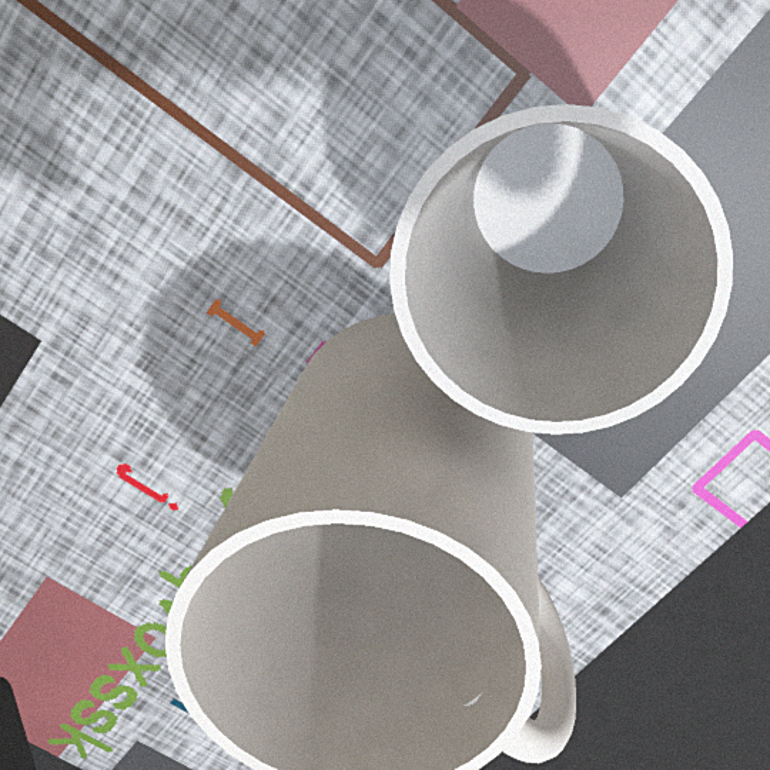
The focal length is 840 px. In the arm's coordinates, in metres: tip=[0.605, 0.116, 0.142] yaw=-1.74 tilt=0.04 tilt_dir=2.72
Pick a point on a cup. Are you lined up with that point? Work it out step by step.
Cup: pixel (561, 268)
Going straight down, the gripper lands at: (515, 322)
Offset right in the image ≈ 0.013 m
Offset up in the image ≈ 0.004 m
Image right, in the arm's axes = (cos(yaw), sin(yaw)) = (cos(-1.74), sin(-1.74)) = (-0.168, -0.986)
Image up, in the arm's axes = (-sin(yaw), cos(yaw)) = (0.986, -0.168)
Move = offset right × image right + offset up × image up = 0.013 × (-0.168, -0.986) + 0.004 × (0.986, -0.168) = (0.002, -0.013) m
New position = tip + move = (0.605, 0.116) + (0.002, -0.013) = (0.607, 0.103) m
Length of the move = √(0.002² + (-0.013)²) = 0.013 m
Lined up (within 0.02 m)? 0.013 < 0.02, so yes
